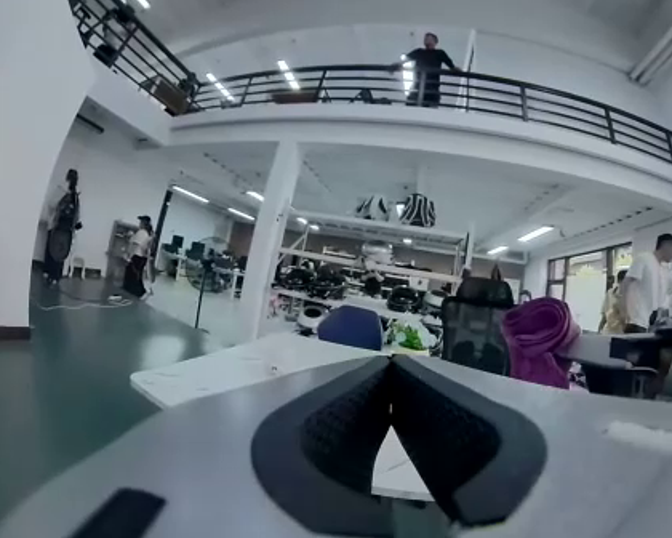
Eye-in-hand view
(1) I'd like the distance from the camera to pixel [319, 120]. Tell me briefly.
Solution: About 2.46 m.
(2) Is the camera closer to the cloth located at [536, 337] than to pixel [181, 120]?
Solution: yes
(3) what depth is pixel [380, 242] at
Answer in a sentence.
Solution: Pixel [380, 242] sits about 2.40 m away.
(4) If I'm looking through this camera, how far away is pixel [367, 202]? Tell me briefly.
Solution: Somewhere near 2.42 m.
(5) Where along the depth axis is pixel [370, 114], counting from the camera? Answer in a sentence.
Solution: It's 2.19 m away.
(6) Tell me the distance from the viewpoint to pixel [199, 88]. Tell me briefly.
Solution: Maybe 3.67 m.
